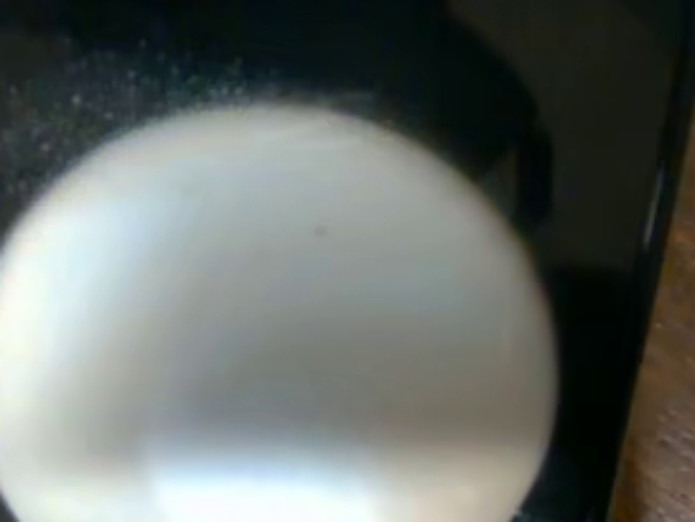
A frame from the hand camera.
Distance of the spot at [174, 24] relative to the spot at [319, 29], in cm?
approximately 1.2cm
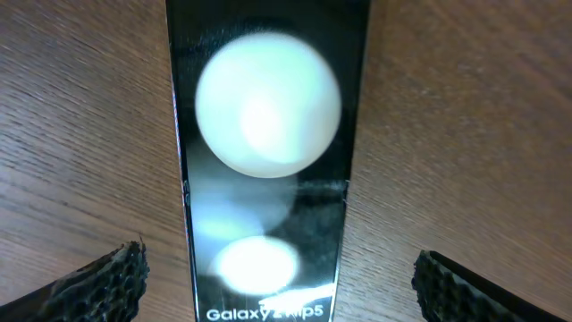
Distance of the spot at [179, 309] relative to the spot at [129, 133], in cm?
approximately 9.6cm
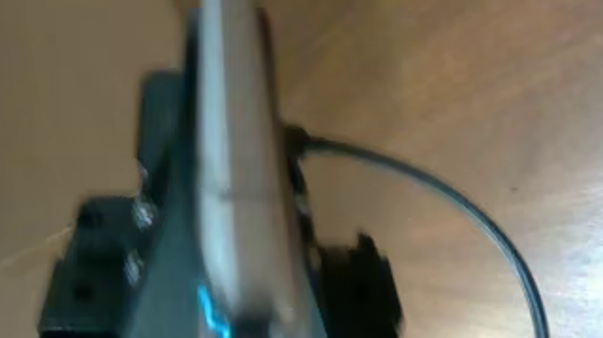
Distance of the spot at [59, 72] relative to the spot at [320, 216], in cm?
approximately 40.3cm
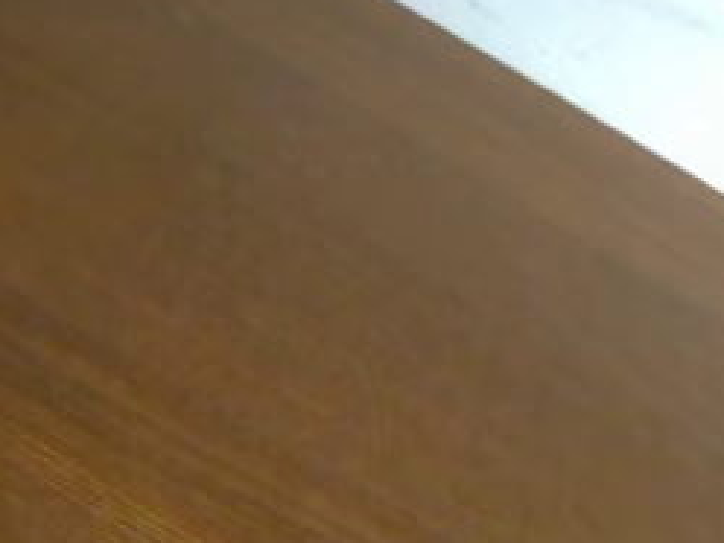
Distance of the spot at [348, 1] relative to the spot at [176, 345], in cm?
approximately 32.8cm
